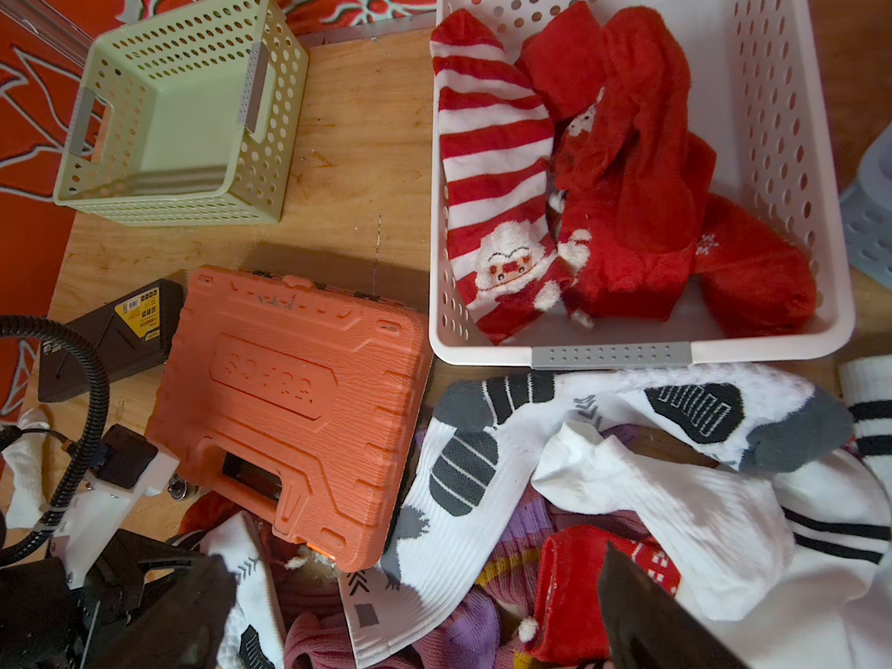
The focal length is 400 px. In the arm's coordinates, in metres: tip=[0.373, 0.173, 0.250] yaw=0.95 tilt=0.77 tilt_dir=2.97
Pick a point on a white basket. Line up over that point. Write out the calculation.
White basket: at (743, 34)
Spot straight below the gripper: (534, 487)
Offset right in the picture ≈ 0.155 m
Offset up in the picture ≈ 0.280 m
Picture right, in the arm's axes = (cos(yaw), sin(yaw)) = (cos(0.95), sin(0.95)) = (0.582, 0.813)
Picture up, in the arm's axes = (-sin(yaw), cos(yaw)) = (-0.813, 0.582)
Move = offset right × picture right + offset up × picture up = 0.155 × (0.582, 0.813) + 0.280 × (-0.813, 0.582) = (-0.137, 0.289) m
Target = tip + move = (0.373, 0.173) + (-0.137, 0.289) = (0.236, 0.462) m
Distance to move = √((-0.137)² + 0.289²) = 0.320 m
Lined up to begin with (within 0.02 m)? 0.320 ≥ 0.02, so no
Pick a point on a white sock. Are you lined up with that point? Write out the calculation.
White sock: at (711, 515)
Spot straight below the gripper: (534, 487)
Offset right in the picture ≈ 0.098 m
Offset up in the picture ≈ -0.008 m
Picture right, in the arm's axes = (cos(yaw), sin(yaw)) = (cos(0.95), sin(0.95)) = (0.582, 0.813)
Picture up, in the arm's axes = (-sin(yaw), cos(yaw)) = (-0.813, 0.582)
Move = offset right × picture right + offset up × picture up = 0.098 × (0.582, 0.813) + (-0.008) × (-0.813, 0.582) = (0.064, 0.075) m
Target = tip + move = (0.373, 0.173) + (0.064, 0.075) = (0.437, 0.248) m
Distance to move = √(0.064² + 0.075²) = 0.099 m
Lined up (within 0.02 m)? 0.099 ≥ 0.02, so no
